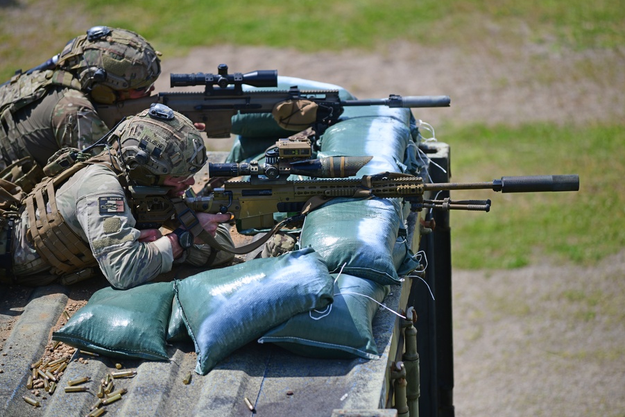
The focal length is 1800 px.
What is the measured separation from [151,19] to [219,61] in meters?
3.82

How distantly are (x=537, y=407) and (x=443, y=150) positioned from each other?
14.0 ft

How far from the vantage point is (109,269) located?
9.91 metres

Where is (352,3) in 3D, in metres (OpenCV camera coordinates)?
(0.84, -4.28, 37.67)

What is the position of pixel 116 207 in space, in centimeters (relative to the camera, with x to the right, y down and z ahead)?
(-110, 0, 1011)

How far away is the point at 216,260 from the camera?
434 inches

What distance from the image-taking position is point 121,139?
404 inches

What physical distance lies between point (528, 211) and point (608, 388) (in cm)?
704

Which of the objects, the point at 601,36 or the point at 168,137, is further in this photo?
the point at 601,36

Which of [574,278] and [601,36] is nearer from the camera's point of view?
[574,278]

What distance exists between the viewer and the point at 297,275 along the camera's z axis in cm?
888

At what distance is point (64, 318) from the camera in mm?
10237

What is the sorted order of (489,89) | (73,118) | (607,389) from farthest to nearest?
(489,89) > (607,389) > (73,118)

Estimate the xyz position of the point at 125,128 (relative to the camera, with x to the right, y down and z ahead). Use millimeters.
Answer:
(-1076, -458, 10342)

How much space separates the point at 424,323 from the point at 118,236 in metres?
4.53

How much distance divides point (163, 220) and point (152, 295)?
1267 millimetres

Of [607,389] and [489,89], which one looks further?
[489,89]

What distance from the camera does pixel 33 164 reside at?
41.8 ft

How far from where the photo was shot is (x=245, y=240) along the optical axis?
12009 millimetres

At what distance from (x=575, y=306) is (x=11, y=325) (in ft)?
37.3

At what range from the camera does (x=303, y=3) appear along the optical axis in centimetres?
3796

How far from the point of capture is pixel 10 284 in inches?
432

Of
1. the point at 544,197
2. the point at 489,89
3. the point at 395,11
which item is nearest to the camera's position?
the point at 544,197
